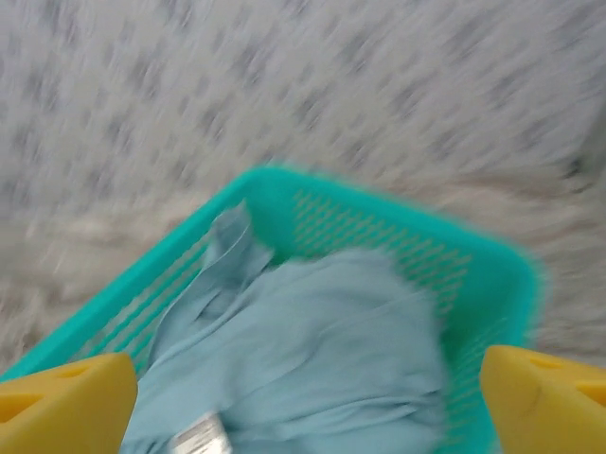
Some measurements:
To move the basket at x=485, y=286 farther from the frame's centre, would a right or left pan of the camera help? left
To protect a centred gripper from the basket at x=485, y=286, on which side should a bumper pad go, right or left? right
